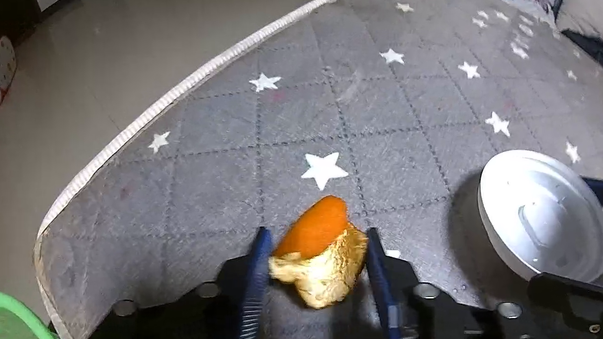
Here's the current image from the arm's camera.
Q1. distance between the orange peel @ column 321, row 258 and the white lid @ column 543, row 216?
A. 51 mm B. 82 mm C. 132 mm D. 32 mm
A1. C

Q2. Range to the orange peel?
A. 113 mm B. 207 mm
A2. A

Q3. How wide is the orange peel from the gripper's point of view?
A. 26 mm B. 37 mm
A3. B

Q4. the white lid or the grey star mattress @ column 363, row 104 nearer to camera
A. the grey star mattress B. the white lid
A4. B

